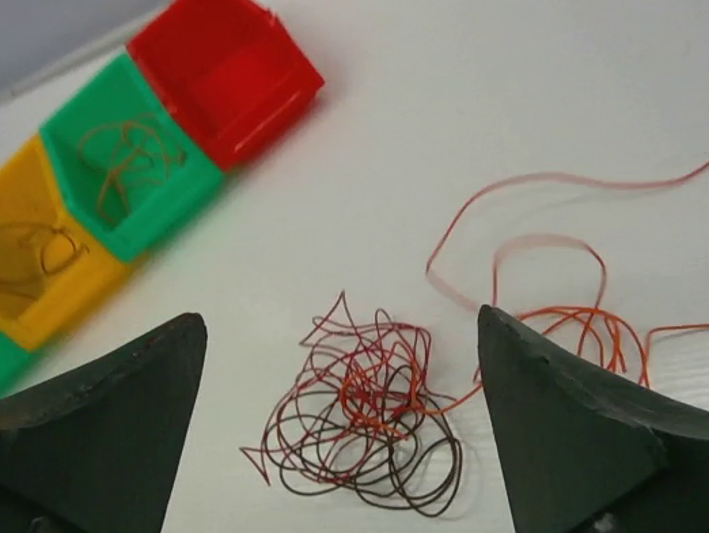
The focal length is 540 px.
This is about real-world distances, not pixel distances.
distance from the point at 6,184 to the point at 213,22 is roughly 10.6 inches
The Euclidean distance from the point at 514,233 to the point at 52,422 measures 12.7 inches.
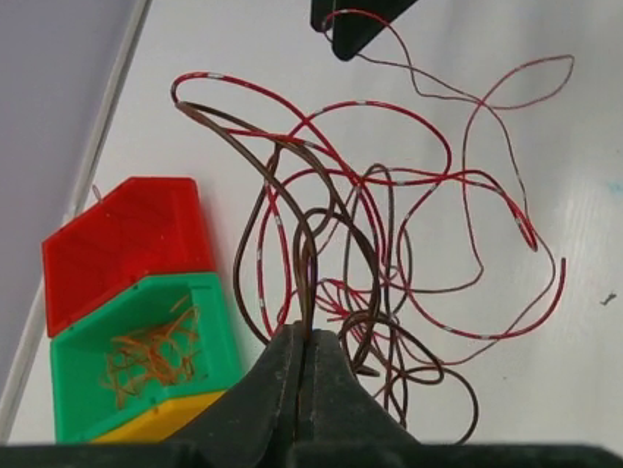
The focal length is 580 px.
distance from the point at 397,101 to the point at 28,97 is roughly 18.8 inches
The Euclidean distance from the point at 3,364 to the point at 518,216 measures 25.1 inches.
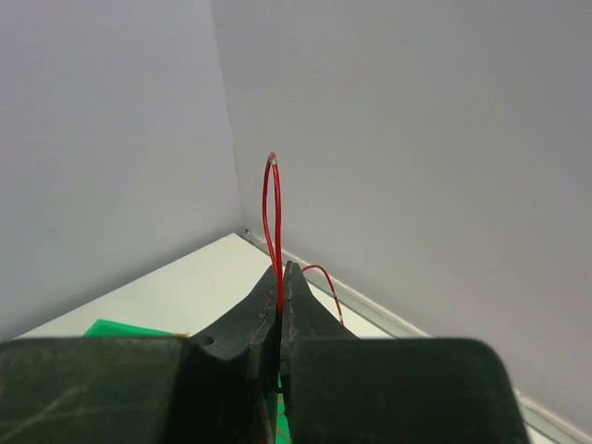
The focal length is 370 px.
distance from the point at 561,259 to the point at 206,136 is roughly 24.1 inches
The Euclidean distance from the point at 59,164 to the point at 67,45 measures 6.8 inches.
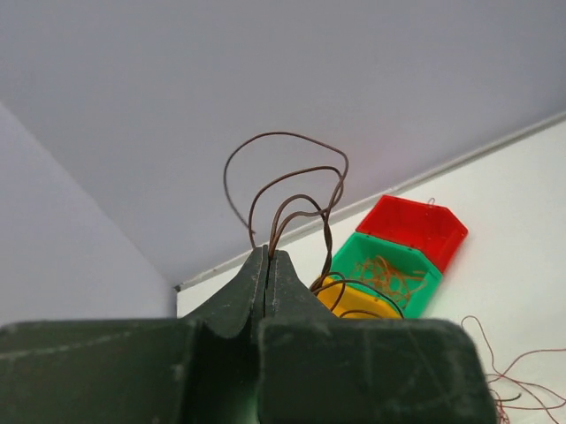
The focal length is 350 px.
distance from the point at 3,109 to the point at 329,185 is roughly 25.5 inches
The Euclidean distance from the point at 461,18 to the point at 179,202 measures 27.5 inches.
